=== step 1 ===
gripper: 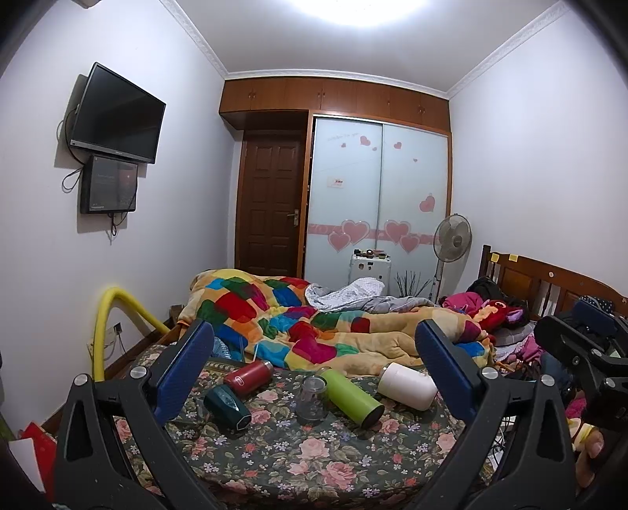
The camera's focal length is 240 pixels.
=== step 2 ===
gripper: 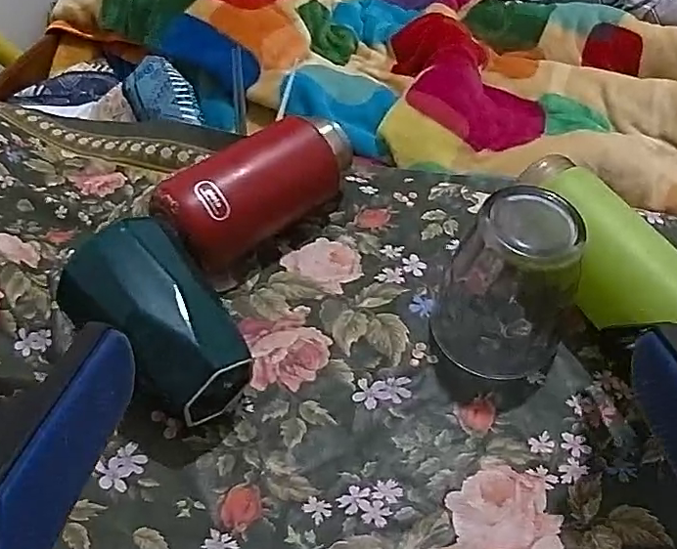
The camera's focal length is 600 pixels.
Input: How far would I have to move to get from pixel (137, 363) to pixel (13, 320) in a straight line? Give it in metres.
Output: 0.163 metres
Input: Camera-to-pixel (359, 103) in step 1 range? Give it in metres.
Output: 2.135 metres
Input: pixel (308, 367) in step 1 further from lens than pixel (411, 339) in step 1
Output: No
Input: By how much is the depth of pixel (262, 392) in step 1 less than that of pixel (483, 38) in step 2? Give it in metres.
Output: 0.267 metres
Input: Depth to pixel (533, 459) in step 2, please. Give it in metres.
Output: 0.280 metres
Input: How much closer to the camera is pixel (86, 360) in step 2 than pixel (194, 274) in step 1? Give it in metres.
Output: 2.086 metres
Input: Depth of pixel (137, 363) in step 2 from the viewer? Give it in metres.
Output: 0.259 metres
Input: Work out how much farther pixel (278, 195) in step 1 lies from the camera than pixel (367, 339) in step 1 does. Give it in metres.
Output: 2.057 metres
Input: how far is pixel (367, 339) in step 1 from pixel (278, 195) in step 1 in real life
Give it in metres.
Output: 2.406 metres
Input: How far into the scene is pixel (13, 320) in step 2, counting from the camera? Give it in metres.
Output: 0.361 metres
